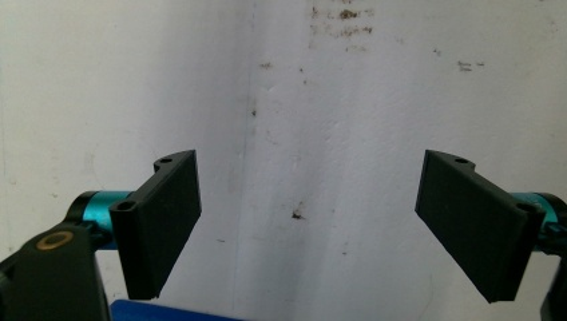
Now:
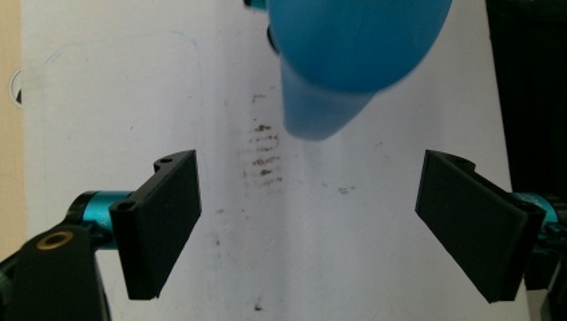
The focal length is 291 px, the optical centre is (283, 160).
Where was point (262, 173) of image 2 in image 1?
[343, 15]
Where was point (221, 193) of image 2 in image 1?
[271, 37]
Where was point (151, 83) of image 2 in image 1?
out of view
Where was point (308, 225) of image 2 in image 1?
[396, 110]
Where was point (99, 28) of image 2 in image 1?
out of view
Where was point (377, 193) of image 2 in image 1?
[518, 79]
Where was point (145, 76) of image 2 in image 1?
out of view
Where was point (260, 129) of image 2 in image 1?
out of view
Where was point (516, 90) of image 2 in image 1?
out of view
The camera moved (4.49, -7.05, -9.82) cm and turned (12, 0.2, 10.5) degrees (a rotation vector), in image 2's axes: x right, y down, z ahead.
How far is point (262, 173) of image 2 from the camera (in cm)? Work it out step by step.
Same point in image 1: (343, 15)
Lens distortion: small
Without the rotation = (343, 15) rotated by (-12, -0.2, -10.5) degrees = (317, 77)
Parallax in y = 77 − 173 = -96 px
Pixels from centre = 77 − 160 = -83 px
Depth = (focal length × move down − pixels from centre × move ahead) / parallax = (291 × (-7.05) − (-83) × (-9.82)) / (-96) = (-2051.55 − 815.06) / (-96) = -2866.61 / (-96) = 29.9 cm
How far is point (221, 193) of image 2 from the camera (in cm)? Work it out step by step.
Same point in image 1: (271, 37)
Lens distortion: small
Without the rotation = (271, 37) rotated by (-12, -0.2, -10.5) degrees = (255, 108)
Parallax in y = 108 − 193 = -85 px
Pixels from centre = 108 − 160 = -52 px
Depth = (focal length × move down − pixels from centre × move ahead) / parallax = (291 × (-7.05) − (-52) × (-9.82)) / (-85) = (-2051.55 − 510.64) / (-85) = -2562.19 / (-85) = 30.1 cm
